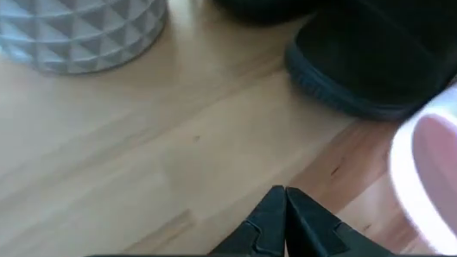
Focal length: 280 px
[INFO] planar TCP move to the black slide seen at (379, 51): 3 in right, 2 in up
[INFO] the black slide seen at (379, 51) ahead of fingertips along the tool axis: 5 in
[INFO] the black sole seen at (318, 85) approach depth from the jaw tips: 4 in
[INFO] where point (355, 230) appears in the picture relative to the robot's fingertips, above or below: below
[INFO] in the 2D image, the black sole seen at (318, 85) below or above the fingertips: above
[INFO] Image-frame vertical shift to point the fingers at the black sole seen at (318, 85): up
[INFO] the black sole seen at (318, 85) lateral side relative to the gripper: right
